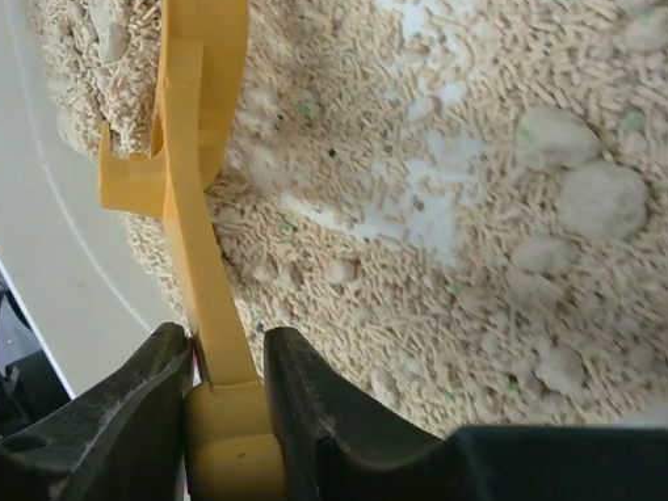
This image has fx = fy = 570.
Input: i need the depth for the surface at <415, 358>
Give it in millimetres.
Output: 191 mm.
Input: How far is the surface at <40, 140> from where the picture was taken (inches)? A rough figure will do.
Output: 11 in.
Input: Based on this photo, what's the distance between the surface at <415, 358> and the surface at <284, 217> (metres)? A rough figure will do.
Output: 0.07 m.
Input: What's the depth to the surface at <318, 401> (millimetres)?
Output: 92 mm.
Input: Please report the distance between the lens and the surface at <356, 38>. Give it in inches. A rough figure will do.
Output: 6 in.
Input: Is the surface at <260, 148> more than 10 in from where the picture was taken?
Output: No.
